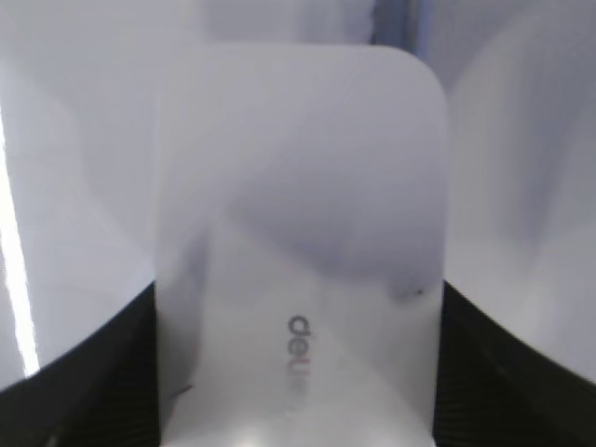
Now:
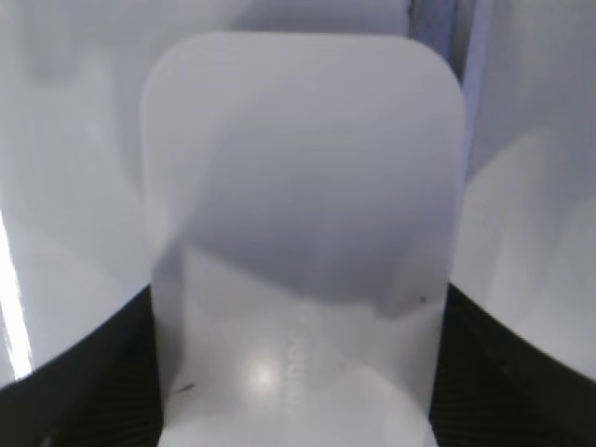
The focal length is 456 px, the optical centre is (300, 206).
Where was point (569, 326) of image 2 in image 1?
[537, 248]
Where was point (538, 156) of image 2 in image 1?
[513, 96]
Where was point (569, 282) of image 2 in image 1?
[537, 208]
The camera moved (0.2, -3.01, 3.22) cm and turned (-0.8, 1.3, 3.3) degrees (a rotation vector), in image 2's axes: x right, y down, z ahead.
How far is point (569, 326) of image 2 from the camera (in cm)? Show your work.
Match in image 1: (537, 248)
Lens distortion: small
Without the rotation = (537, 248) rotated by (0.8, -1.3, -3.3) degrees = (526, 228)
Parallax in y = 228 − 326 = -98 px
Pixels from centre = 228 − 206 = 22 px
Depth = (focal length × move down − pixels from centre × move ahead) ÷ parallax = (456 × (-3.01) − 22 × 3.22) ÷ (-98) = (-1372.56 − 70.84) ÷ (-98) = -1443.4 ÷ (-98) = 14.7 cm
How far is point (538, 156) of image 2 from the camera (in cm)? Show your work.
Match in image 1: (513, 96)
Lens distortion: small
Without the rotation = (513, 96) rotated by (0.8, -1.3, -3.3) degrees = (494, 79)
Parallax in y = 79 − 156 = -77 px
Pixels from centre = 79 − 206 = -127 px
Depth = (focal length × move down − pixels from centre × move ahead) ÷ parallax = (456 × (-3.01) − (-127) × 3.22) ÷ (-77) = (-1372.56 − (-408.94)) ÷ (-77) = -963.62 ÷ (-77) = 12.5 cm
